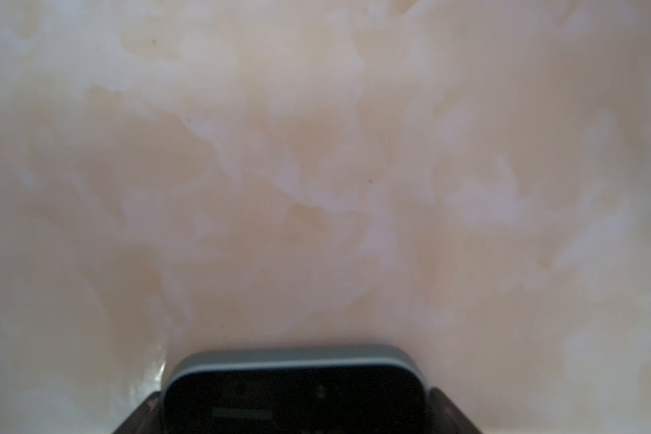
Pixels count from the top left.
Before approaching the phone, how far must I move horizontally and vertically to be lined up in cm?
Right by 0.2 cm, then down by 0.1 cm
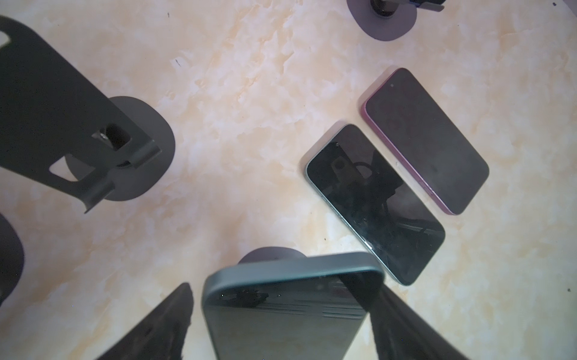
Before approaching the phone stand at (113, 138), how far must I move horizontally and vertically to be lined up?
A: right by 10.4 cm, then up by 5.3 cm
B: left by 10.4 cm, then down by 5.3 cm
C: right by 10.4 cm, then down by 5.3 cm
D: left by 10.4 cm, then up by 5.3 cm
D: left by 10.4 cm, then up by 5.3 cm
